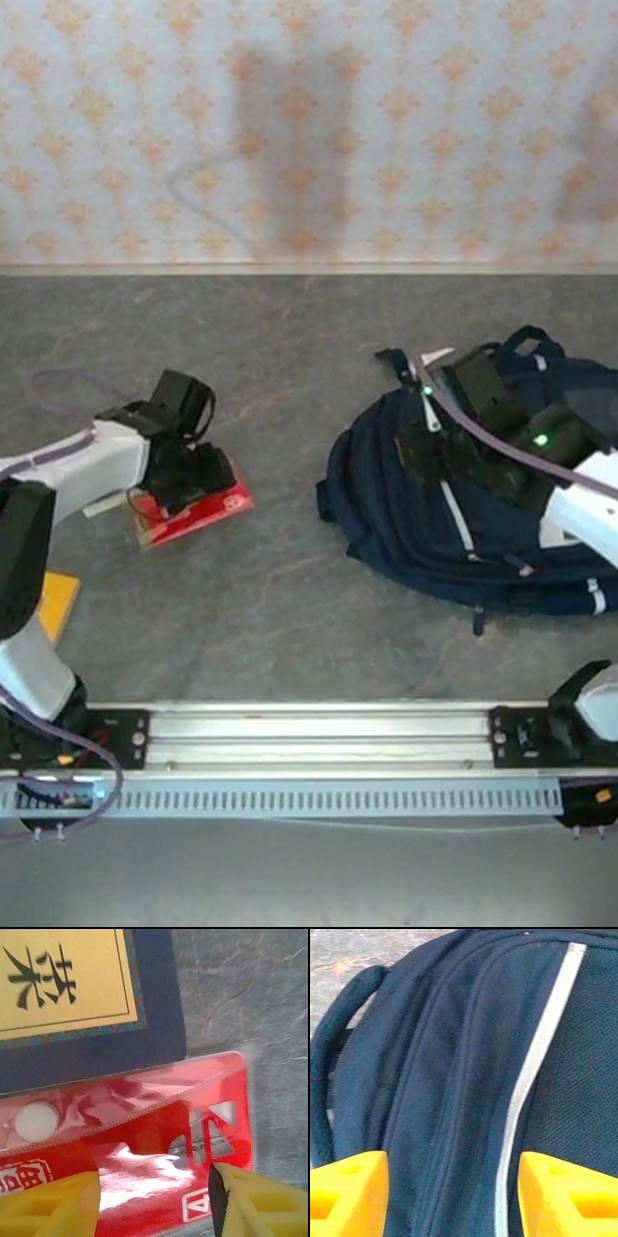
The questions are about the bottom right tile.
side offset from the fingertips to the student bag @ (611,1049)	9.0 cm to the right
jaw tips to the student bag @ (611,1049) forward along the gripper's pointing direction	10.8 cm
